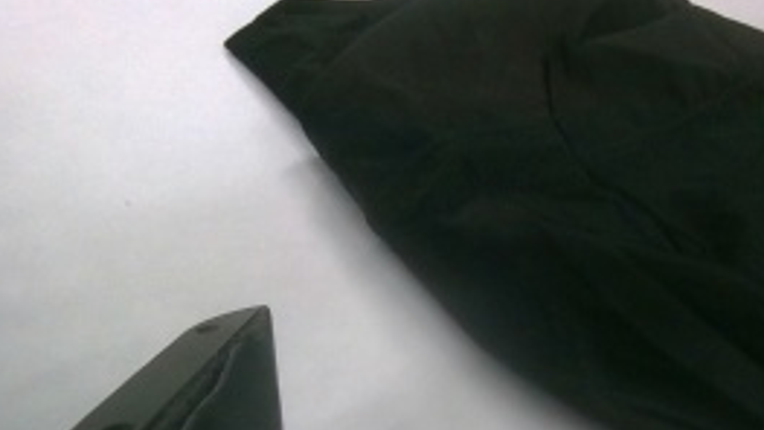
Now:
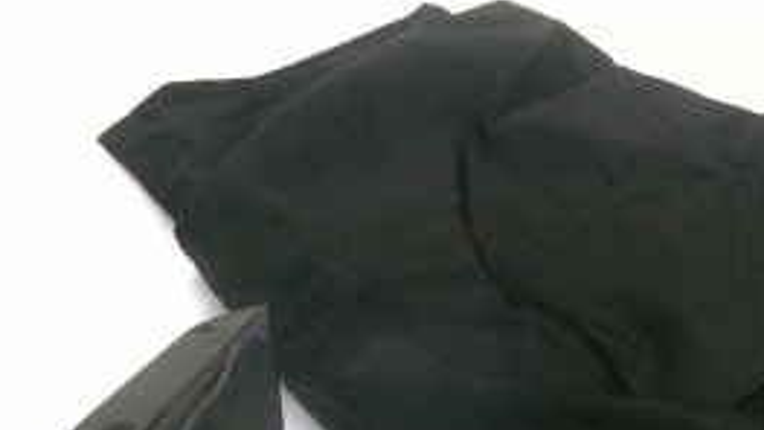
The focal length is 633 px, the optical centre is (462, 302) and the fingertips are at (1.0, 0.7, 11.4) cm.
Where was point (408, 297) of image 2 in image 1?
[503, 167]
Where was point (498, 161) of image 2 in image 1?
[580, 77]
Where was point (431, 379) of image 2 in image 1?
[523, 225]
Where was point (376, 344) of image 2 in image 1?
[475, 201]
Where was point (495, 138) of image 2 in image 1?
[578, 57]
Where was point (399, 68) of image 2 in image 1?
out of view
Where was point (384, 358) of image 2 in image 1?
[483, 210]
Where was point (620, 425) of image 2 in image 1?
[689, 283]
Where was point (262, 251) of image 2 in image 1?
[373, 125]
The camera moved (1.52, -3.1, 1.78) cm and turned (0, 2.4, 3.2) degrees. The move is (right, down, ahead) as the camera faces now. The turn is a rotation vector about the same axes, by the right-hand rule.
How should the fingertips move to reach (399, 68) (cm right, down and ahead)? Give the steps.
Match in image 1: out of view, so can't triangulate
Depth ~ 19.1 cm
Right of the camera = (x - centre x) * depth / focal length = (399 - 462) * 19.1 / 633 = -1.9 cm
Down from the camera = (y - centre y) * depth / focal length = (68 - 302) * 19.1 / 633 = -7.1 cm
From the fingertips = (right, down, depth) - fingertips = (-1.9, -7.1, 19.1) - (1.0, 0.7, 11.4) = (-2.9, -7.8, 7.7) cm
Between the fingers? no
